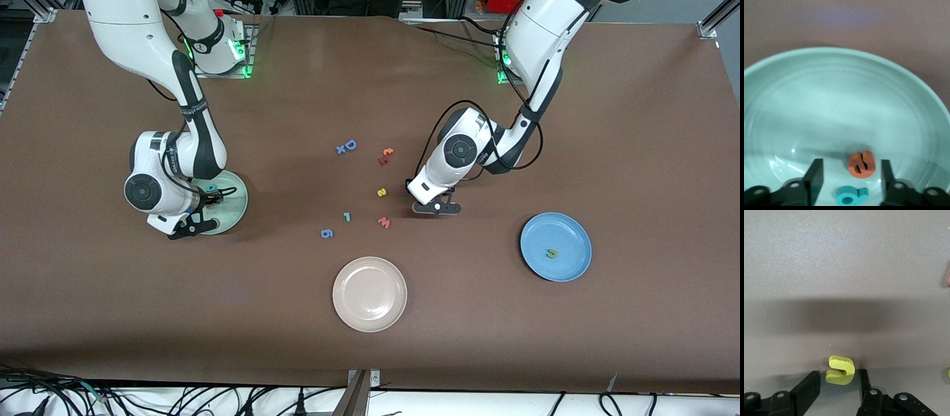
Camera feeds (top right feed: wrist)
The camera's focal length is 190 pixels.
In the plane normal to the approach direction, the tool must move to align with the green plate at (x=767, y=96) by 6.3 centimetres left and 6.6 centimetres up.
